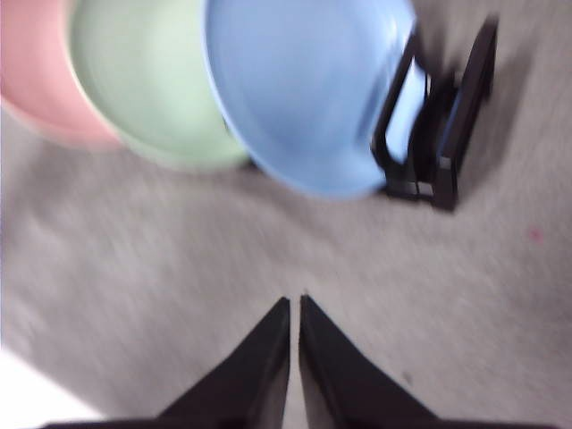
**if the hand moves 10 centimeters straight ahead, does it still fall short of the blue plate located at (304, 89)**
yes

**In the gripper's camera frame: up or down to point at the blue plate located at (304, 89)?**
up

